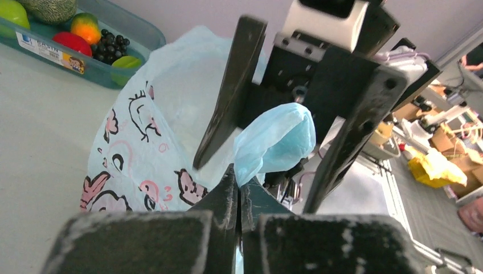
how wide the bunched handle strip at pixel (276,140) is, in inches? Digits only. 1.5
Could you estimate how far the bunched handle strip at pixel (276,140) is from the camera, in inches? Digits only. 4.2
